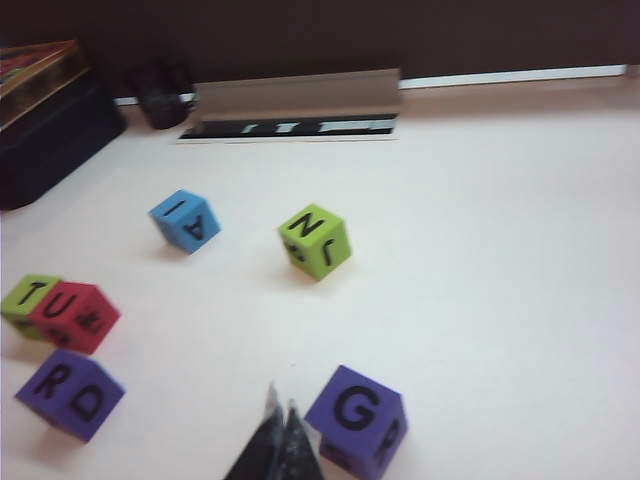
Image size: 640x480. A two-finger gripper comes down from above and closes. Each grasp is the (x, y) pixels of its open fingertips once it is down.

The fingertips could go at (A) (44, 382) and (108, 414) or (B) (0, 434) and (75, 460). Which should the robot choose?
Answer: A

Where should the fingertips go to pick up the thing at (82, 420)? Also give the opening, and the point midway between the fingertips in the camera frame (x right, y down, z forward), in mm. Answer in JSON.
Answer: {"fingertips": [[35, 441], [111, 358]], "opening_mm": 85, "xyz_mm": [-219, 139, 398]}

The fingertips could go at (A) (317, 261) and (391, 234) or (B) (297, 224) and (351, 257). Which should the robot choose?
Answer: B

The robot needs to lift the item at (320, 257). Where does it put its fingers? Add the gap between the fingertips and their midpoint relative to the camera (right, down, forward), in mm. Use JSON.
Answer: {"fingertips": [[282, 262], [357, 239]], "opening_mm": 82, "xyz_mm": [-6, 13, 476]}

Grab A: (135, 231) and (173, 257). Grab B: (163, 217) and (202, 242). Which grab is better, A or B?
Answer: B

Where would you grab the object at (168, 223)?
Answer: [[153, 234], [221, 213]]

